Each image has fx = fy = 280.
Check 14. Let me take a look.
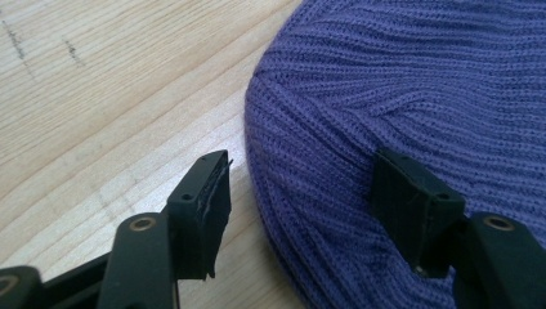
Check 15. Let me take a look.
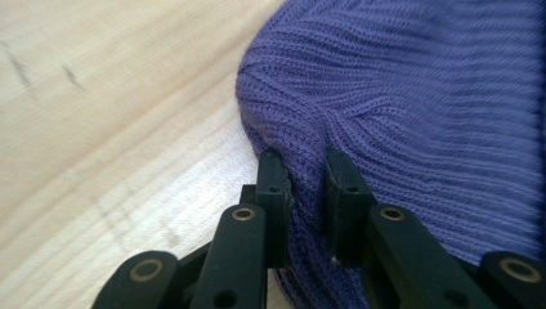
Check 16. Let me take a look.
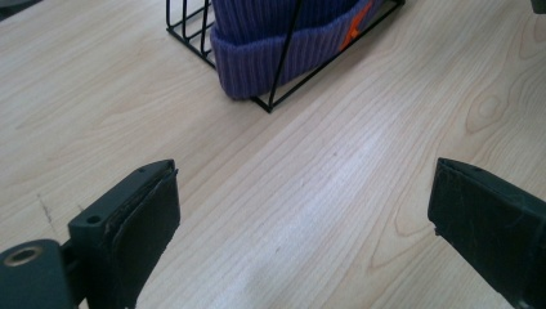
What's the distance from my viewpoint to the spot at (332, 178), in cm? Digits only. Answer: 19.7
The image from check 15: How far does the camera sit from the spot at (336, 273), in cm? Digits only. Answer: 9.4
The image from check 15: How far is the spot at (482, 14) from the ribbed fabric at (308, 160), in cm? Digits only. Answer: 12.9
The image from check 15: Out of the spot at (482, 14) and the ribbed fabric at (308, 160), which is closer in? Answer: ribbed fabric at (308, 160)
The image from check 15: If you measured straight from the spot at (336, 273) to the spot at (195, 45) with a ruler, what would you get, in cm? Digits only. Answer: 12.8
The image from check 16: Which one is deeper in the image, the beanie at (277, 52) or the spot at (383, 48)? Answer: spot at (383, 48)
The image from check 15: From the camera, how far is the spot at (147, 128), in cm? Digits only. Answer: 14.0
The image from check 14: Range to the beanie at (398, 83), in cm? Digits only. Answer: 11.1
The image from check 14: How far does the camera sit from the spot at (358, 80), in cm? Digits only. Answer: 11.1
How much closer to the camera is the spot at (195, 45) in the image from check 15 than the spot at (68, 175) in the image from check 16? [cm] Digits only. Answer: 6.9
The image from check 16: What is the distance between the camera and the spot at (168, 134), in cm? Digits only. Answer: 22.8
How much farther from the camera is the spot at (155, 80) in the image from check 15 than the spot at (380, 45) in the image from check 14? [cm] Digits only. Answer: 3.3
